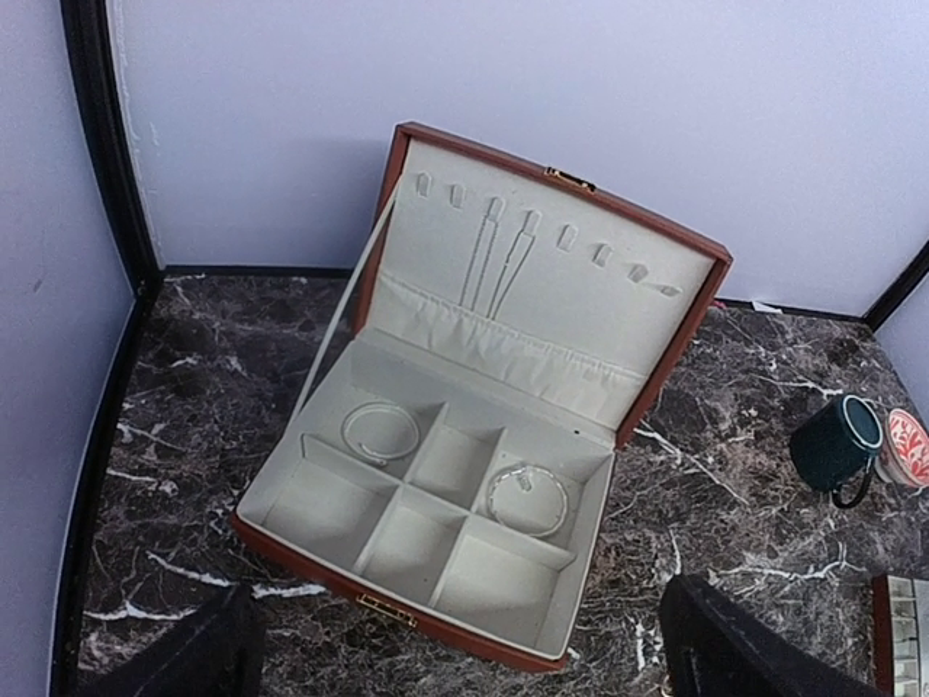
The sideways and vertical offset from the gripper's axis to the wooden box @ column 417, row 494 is 2.8 centimeters left and 14.5 centimeters down.
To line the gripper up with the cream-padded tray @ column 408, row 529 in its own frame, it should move 3.6 centimeters left and 17.8 centimeters down.
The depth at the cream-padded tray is 35.4 centimeters.
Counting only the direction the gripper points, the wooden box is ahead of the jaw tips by 20.9 centimeters.
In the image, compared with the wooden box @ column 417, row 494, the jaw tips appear lower.
